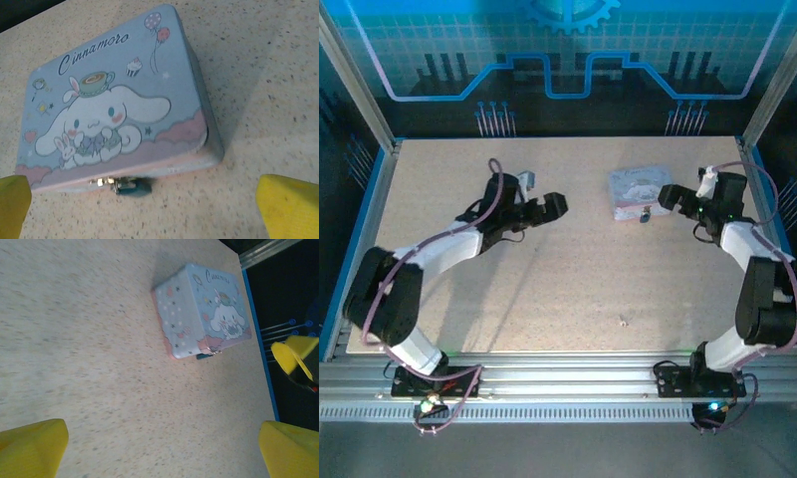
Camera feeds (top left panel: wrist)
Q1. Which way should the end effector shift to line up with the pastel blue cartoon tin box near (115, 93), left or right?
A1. left

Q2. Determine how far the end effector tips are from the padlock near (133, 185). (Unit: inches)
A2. 4.2 in

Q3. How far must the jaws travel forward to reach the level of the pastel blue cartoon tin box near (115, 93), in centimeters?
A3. 9.6 cm

